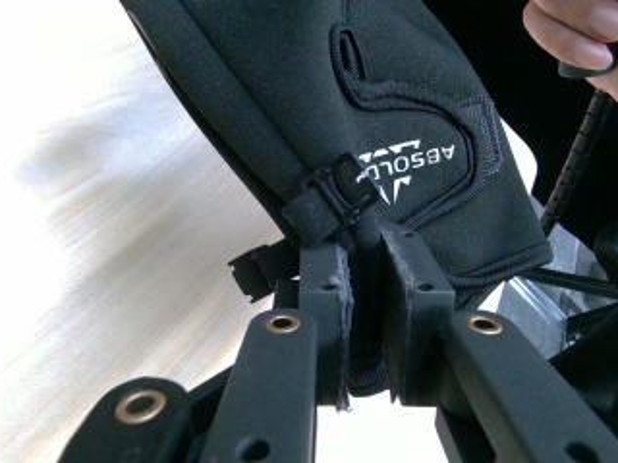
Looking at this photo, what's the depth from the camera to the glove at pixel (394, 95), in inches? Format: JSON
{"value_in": 4.5}
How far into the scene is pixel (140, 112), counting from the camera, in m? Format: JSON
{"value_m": 0.219}
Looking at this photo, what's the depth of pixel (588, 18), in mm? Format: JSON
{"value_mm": 170}
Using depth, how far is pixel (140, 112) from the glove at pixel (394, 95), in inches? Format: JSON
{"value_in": 6.1}
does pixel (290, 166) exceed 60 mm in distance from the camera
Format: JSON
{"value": true}
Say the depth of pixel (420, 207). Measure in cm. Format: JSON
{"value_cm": 11.4}
